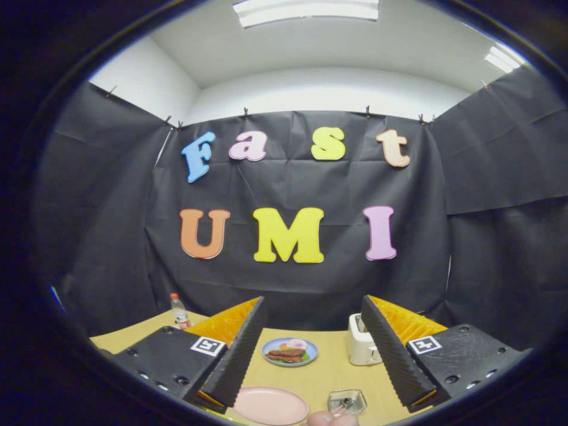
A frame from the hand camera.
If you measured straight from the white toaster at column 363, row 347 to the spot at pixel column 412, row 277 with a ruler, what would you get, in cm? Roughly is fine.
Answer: I get 59 centimeters.
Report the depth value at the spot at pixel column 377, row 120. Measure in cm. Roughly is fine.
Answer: I'd estimate 96 centimeters.
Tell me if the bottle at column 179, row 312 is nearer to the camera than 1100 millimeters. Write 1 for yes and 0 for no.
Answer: 1
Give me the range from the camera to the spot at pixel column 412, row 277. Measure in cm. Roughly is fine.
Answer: Roughly 74 centimeters.
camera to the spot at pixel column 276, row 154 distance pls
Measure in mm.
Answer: 1014 millimeters from the camera.
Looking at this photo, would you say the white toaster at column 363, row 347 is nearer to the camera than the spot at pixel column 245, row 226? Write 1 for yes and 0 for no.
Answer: 1
